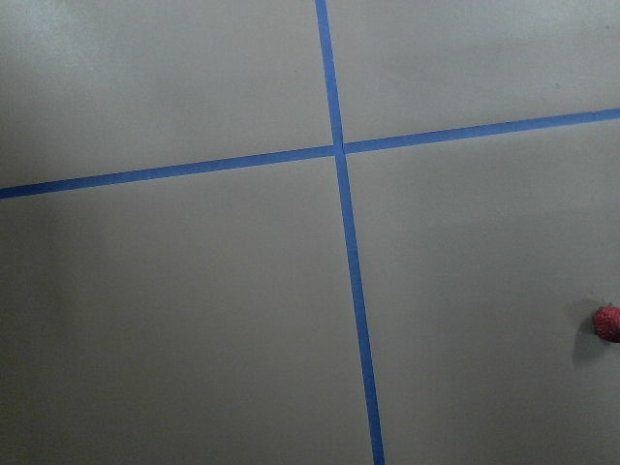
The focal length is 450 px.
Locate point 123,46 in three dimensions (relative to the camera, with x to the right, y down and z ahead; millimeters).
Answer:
(-178, -179, 427)

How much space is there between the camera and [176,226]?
419mm

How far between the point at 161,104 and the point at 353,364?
0.300 meters

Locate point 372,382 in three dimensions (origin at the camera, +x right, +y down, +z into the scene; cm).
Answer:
(5.6, 13.3, 40.7)

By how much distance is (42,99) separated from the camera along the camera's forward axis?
428 mm

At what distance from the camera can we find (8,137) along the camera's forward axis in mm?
428

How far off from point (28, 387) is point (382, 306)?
33.6cm

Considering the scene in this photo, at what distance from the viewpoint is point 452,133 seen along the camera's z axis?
0.413m

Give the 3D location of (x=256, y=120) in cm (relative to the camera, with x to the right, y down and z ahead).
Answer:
(-5.1, -10.7, 42.0)

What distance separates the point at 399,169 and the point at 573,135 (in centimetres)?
16.0

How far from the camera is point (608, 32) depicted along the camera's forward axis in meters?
0.411

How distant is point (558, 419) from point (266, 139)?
1.198 feet

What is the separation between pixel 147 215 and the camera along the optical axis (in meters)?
0.420

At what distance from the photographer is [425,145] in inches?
16.28

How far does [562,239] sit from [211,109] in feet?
1.122

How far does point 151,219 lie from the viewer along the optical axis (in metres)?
0.420

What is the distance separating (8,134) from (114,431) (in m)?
0.298

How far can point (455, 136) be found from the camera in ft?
1.355
